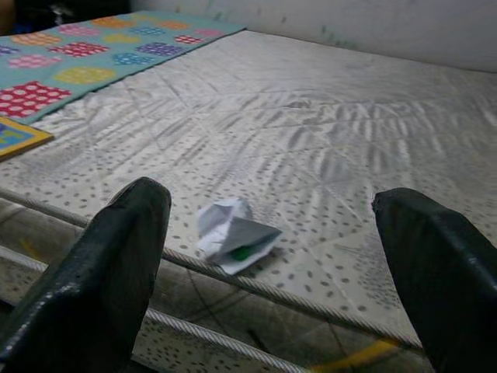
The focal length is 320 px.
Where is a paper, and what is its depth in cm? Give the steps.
Pixel: (234, 241)
Edge pixels: (202, 209), (259, 258)
Size in the image = sqrt((259 - 202)^2 + (258 - 209)^2) = 75 px
Physical size: about 8.5 cm
Depth = focal length * physical size / size in the image = 320 * 8.5 / 75 = 36.3 cm
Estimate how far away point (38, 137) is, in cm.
51.8
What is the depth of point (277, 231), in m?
0.346
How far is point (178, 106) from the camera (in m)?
0.682
